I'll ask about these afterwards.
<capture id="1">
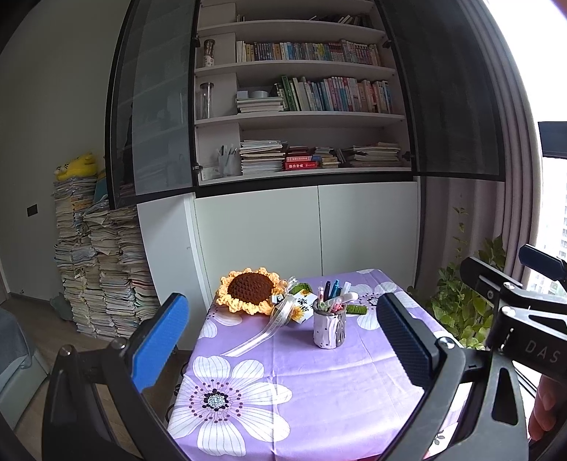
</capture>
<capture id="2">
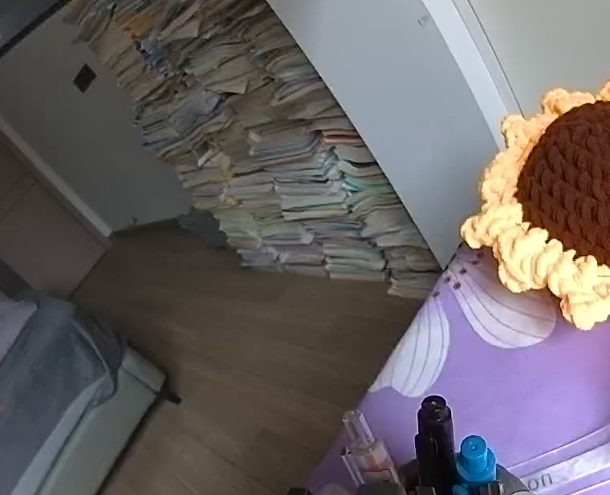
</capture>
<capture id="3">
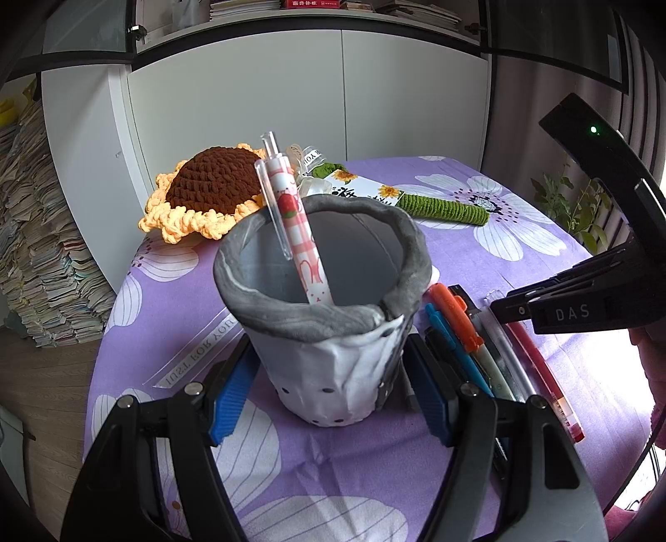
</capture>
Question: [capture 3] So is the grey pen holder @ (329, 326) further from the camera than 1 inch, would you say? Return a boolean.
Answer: true

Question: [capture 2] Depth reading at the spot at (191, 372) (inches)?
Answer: about 60.3 inches

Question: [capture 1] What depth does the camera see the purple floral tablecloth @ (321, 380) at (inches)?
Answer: about 13.6 inches

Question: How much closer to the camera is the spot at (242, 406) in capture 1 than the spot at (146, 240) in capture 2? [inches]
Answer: 105.7 inches

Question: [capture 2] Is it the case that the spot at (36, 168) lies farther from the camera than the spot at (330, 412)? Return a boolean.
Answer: true

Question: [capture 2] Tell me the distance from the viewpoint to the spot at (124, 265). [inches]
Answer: about 116.6 inches

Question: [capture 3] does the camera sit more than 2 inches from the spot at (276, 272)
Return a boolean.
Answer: true

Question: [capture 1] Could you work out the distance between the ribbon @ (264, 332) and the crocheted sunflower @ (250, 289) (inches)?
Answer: about 5.1 inches

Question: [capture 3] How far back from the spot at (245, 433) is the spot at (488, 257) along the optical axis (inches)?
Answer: about 4.3 inches

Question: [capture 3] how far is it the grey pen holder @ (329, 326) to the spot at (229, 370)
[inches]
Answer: about 2.1 inches

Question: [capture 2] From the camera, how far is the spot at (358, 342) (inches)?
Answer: about 46.1 inches

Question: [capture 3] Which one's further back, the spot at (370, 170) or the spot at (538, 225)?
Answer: the spot at (370, 170)

